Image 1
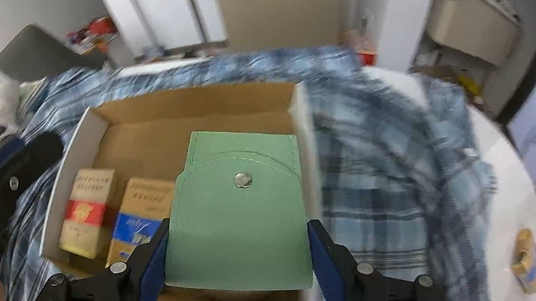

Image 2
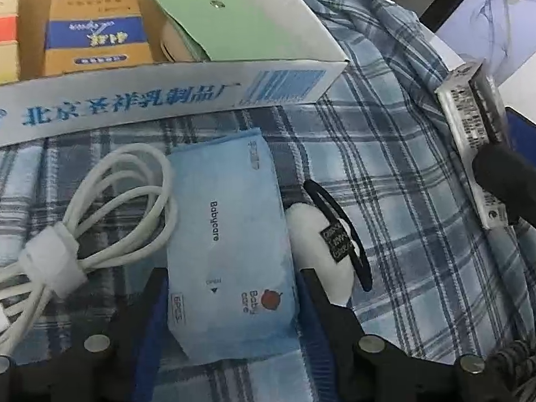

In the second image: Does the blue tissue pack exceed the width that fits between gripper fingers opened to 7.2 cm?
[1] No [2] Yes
1
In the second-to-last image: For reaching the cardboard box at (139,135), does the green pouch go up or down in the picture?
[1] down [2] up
2
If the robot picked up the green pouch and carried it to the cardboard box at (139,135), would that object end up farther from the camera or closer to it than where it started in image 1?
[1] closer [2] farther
2
